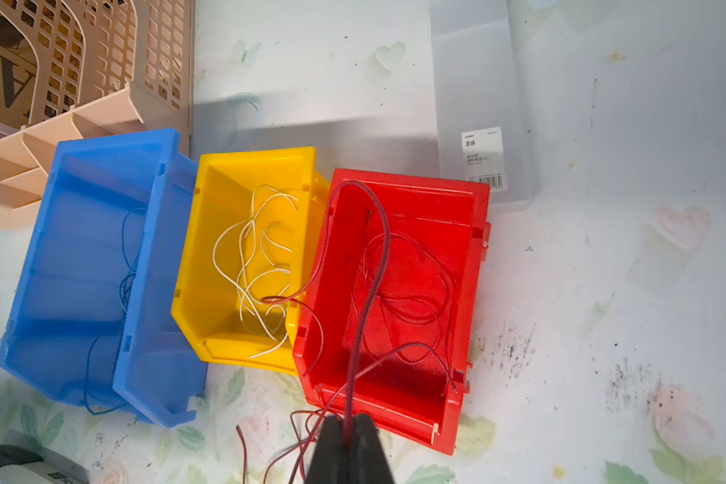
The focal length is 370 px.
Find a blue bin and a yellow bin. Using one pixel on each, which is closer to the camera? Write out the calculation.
Blue bin: pixel (121, 182), depth ≈ 42.1 cm
Yellow bin: pixel (230, 334), depth ≈ 35.3 cm
Compare the depths: 35.3 < 42.1
Answer: yellow bin
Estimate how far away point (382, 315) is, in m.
0.334
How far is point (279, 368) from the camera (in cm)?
32.2
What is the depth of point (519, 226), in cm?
31.9
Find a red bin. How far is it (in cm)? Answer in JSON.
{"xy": [436, 212], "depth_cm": 31.8}
